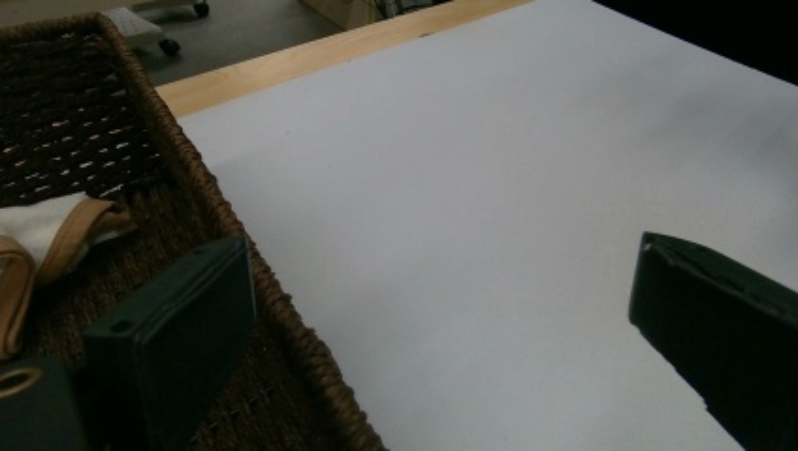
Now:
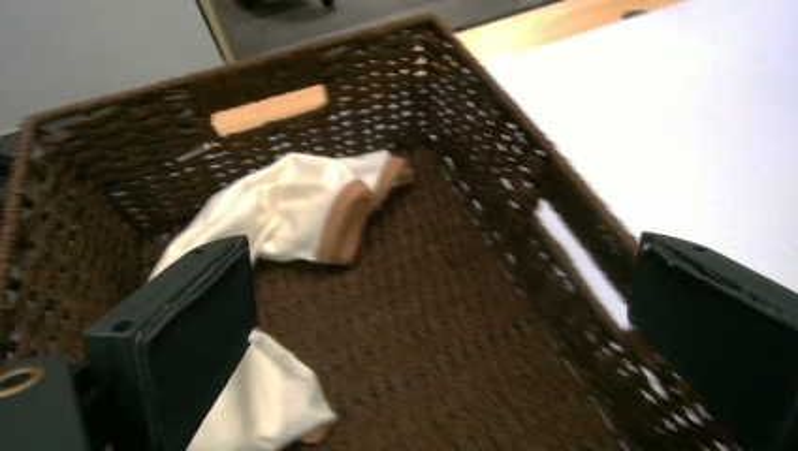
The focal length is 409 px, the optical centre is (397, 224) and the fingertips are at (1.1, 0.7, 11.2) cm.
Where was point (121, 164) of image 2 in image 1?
out of view
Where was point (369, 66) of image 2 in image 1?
[24, 84]
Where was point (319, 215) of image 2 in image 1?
out of view
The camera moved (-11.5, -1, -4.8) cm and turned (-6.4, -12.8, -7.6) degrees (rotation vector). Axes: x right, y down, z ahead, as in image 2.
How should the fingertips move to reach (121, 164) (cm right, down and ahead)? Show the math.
Match in image 1: out of view, so can't triangulate
Depth by eye ≈ 26.9 cm
Right of the camera ≈ -18.4 cm
Down from the camera ≈ -4.0 cm
Offset = (right, down, depth) - fingertips = (-18.4, -4.0, 26.9) - (1.1, 0.7, 11.2) = (-19.5, -4.7, 15.7) cm
Is that point where the fingertips would close? no
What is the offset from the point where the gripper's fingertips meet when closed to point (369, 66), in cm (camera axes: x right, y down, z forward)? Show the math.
Match in image 1: (24, 84)
Lens distortion: small
Without the rotation = (24, 84) rotated by (6.4, 12.8, 7.6) degrees = (173, 18)
Disparity in x = 173 - 369 = -196 px
Pixels from centre = 173 - 397 = -224 px
Depth = (focal length × move right - pixels from centre × move ahead) / disparity = (409 × (-11.5) - (-224) × (-4.8)) / (-196) = (-4703.5 - 1075.2) / (-196) = -5778.7 / (-196) = 29.5 cm
Right of the camera = (x - centre x) × depth / focal length = (369 - 397) × 29.5 / 409 = -2.0 cm
Down from the camera = (y - centre y) × depth / focal length = (66 - 224) × 29.5 / 409 = -11.4 cm
Offset = (right, down, depth) - fingertips = (-2.0, -11.4, 29.5) - (1.1, 0.7, 11.2) = (-3.1, -12.1, 18.3) cm
Is that point where the fingertips would close? no
